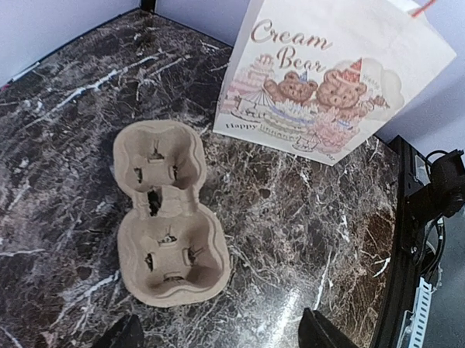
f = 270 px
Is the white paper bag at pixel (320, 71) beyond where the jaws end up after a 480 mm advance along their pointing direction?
Nope
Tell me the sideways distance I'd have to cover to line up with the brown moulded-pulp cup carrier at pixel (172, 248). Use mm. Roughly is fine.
left: 52
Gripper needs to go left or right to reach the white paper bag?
right
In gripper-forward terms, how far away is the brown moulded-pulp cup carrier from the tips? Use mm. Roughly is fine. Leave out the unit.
176
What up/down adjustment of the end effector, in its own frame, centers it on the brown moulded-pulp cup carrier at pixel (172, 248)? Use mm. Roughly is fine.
down: 94
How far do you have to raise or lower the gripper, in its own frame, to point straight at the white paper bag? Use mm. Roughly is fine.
up: 99
